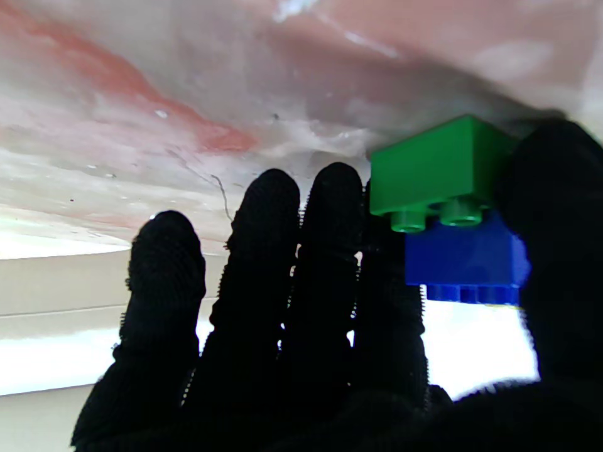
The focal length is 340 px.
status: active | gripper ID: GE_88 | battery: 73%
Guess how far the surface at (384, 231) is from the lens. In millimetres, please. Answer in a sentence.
I'd say 109 millimetres.
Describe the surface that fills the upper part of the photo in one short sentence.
It is a glossy, mottled pinkish-white surface with reddish streaks.
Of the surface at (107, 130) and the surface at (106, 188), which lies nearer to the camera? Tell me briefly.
The surface at (107, 130), I think.
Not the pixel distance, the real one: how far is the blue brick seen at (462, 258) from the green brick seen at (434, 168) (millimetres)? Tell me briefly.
Looks like 27 millimetres.
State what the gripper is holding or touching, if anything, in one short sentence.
The black gloved hand appears to have a green toy brick and a blue one between its thumb and fingers.
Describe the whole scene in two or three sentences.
A black, fabric-covered hand with its fingers spread reaches across the view, with a green toy brick and a blue toy brick near its thumb. Behind it is a shiny, mottled pinkish-white surface with reddish streaks. A paler area with bright white patches shows in the lower part of the photo.
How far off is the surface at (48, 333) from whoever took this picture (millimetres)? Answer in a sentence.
I'd say 355 millimetres.
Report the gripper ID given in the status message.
GE_88
